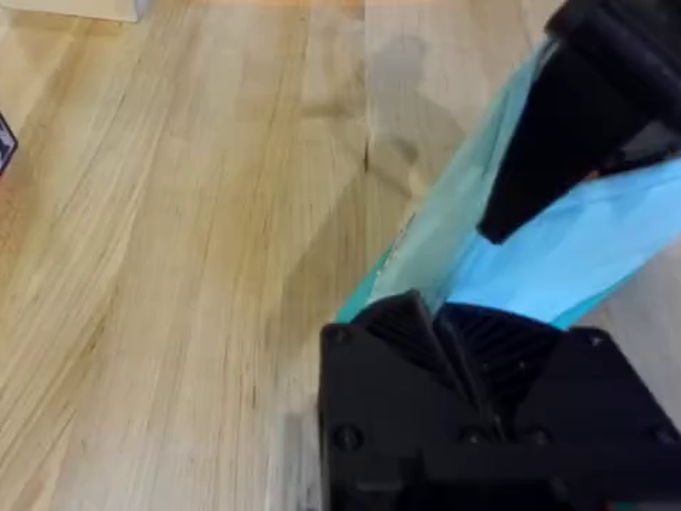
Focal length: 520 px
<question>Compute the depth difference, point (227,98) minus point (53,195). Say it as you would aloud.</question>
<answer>fifty-four millimetres</answer>
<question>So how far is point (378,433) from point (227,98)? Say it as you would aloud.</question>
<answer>three hundred seven millimetres</answer>
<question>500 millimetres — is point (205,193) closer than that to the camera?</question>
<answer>yes</answer>
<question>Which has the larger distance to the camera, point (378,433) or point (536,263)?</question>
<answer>point (536,263)</answer>
